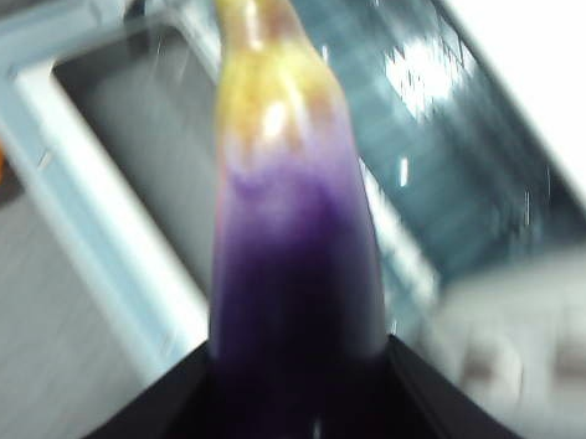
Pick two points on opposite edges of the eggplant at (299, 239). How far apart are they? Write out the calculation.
Physical size: about 2.8 cm
Endpoints: (215, 239), (374, 239)
Apparent size = 374 - 215 = 159 px
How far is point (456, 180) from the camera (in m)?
0.41
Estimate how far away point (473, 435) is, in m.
0.08
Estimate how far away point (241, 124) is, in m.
0.09
